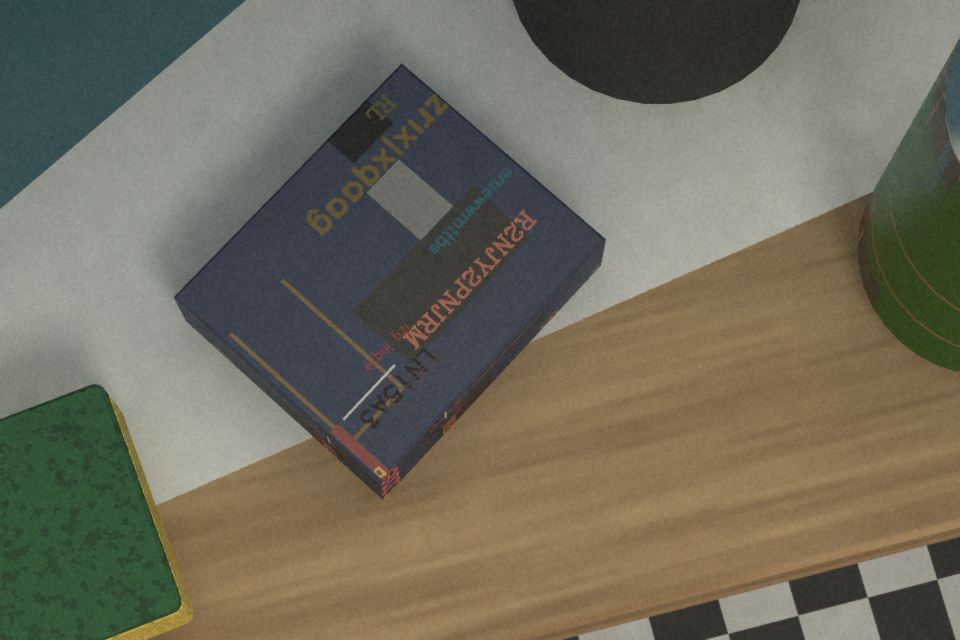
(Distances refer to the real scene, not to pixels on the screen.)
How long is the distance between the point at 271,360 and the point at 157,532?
51 millimetres

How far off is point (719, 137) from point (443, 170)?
0.263 ft

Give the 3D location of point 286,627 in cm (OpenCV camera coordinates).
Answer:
(-4.9, 7.8, 56.2)

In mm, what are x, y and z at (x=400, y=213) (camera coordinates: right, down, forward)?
(-20, -27, 561)

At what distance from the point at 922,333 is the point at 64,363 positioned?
0.725ft

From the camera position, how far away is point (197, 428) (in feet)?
1.88

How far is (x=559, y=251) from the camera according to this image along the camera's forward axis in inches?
21.99

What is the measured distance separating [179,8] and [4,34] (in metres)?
0.07

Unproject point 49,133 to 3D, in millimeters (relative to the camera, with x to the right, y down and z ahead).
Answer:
(-112, -48, 575)

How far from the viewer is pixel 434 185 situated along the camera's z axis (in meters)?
0.56

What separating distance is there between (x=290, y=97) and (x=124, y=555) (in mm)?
136

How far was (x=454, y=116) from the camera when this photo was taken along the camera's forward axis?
56.8 cm

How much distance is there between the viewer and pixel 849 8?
0.60 m

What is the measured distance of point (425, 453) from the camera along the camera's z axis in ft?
1.87

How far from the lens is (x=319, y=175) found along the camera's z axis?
22.19 inches

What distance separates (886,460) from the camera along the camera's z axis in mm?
573

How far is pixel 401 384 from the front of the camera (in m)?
0.55

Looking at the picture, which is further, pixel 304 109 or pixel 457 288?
pixel 304 109

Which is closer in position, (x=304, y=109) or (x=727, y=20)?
(x=727, y=20)

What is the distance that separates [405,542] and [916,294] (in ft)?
0.47
